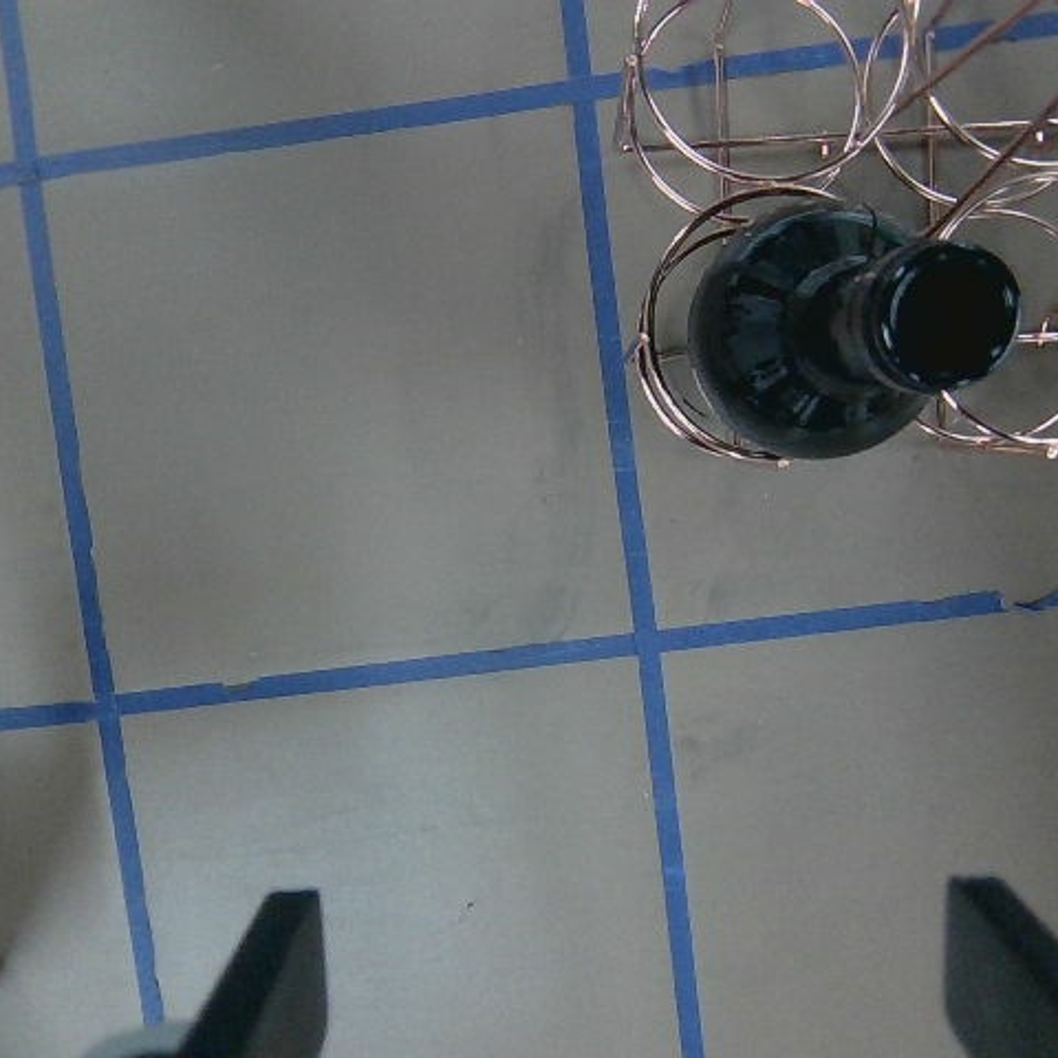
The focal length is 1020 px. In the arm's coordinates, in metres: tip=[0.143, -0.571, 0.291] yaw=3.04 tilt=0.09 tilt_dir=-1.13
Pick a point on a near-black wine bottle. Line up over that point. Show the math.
Near-black wine bottle: at (834, 320)
Going straight down, the gripper lands at: (613, 652)
Offset right in the image ≈ 0.047 m
Offset up in the image ≈ 0.102 m
Image right, in the arm's axes = (cos(yaw), sin(yaw)) = (cos(3.04), sin(3.04)) = (-0.995, 0.101)
Image up, in the arm's axes = (-sin(yaw), cos(yaw)) = (-0.101, -0.995)
Move = offset right × image right + offset up × image up = 0.047 × (-0.995, 0.101) + 0.102 × (-0.101, -0.995) = (-0.057, -0.097) m
Target = tip + move = (0.143, -0.571) + (-0.057, -0.097) = (0.086, -0.668) m
Distance to move = √((-0.057)² + (-0.097)²) = 0.113 m
Lined up before the move (within 0.02 m)? 0.113 ≥ 0.02, so no
